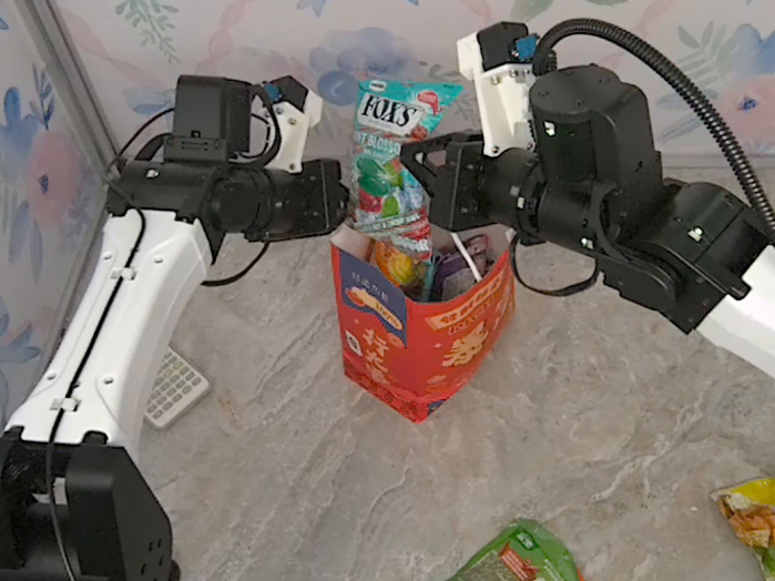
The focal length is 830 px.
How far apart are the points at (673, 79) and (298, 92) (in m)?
0.408
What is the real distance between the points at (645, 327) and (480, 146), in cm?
54.4
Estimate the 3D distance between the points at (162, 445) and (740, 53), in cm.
89.1
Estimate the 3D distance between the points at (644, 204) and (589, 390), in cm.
51.2
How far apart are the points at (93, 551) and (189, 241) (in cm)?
20.4
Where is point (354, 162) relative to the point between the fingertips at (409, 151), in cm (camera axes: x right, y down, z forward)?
-5.3, 0.3, 5.8
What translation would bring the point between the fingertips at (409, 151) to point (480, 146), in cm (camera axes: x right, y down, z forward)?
5.6, 0.7, -8.6
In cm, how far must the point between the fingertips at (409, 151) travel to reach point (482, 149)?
10.5
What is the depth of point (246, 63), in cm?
113.0
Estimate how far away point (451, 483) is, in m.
0.920
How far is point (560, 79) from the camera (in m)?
0.516
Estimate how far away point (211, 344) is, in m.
1.037
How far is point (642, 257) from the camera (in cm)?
49.7
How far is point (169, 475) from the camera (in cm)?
92.7
